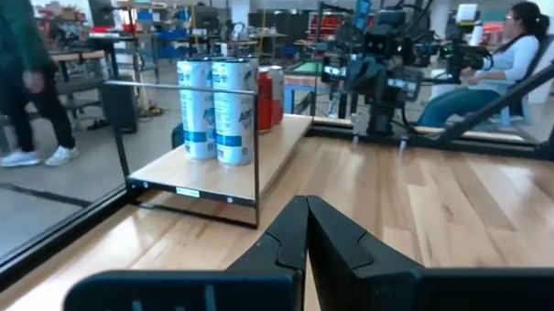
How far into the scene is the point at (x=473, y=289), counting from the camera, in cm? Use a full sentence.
The point at (x=473, y=289) has a depth from the camera of 3.5 cm.
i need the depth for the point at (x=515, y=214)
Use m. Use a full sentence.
The point at (x=515, y=214) has a depth from the camera of 0.430 m.
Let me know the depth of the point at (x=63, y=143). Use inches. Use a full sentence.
The point at (x=63, y=143) is at a depth of 102.7 in.
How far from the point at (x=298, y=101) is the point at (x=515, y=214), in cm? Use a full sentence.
A straight line from the point at (x=515, y=214) to the point at (x=298, y=101) would be 207.2 cm long.
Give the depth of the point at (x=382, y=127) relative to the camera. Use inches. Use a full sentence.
The depth of the point at (x=382, y=127) is 27.4 in.
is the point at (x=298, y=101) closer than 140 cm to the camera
no
